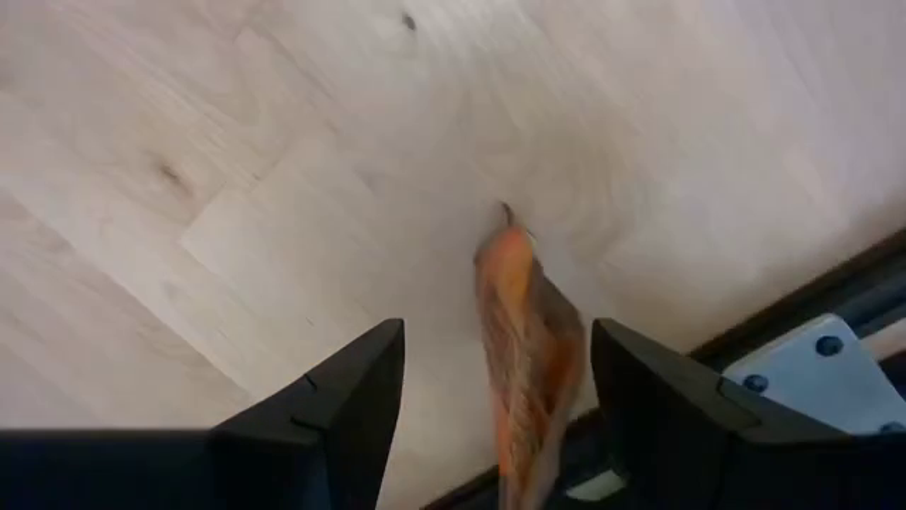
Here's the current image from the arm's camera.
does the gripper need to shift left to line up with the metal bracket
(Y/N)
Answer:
N.
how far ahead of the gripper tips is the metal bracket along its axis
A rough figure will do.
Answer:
6 cm.
